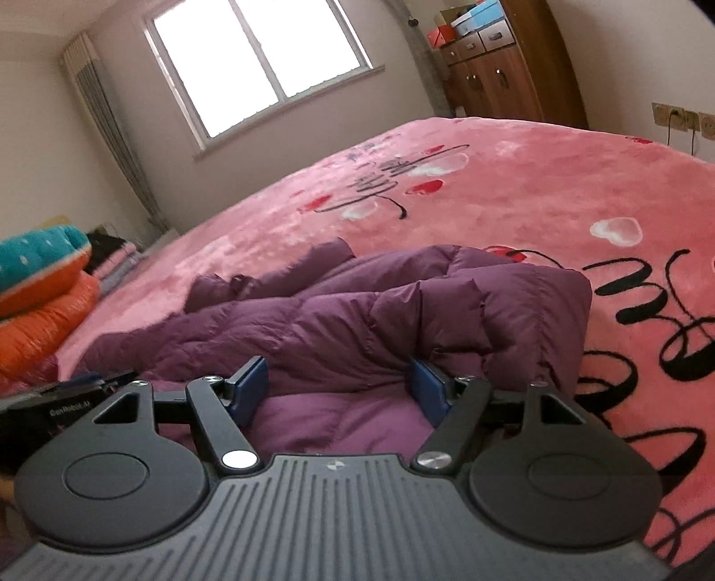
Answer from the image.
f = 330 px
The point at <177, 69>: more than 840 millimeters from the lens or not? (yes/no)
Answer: yes
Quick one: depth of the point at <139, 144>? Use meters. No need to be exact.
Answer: 1.89 meters
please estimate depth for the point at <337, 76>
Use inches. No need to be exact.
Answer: 72 inches
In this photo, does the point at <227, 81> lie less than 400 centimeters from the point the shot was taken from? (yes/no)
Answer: yes
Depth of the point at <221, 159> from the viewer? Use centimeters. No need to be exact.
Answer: 199 centimeters
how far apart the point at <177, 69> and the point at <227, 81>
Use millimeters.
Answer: 427 millimeters
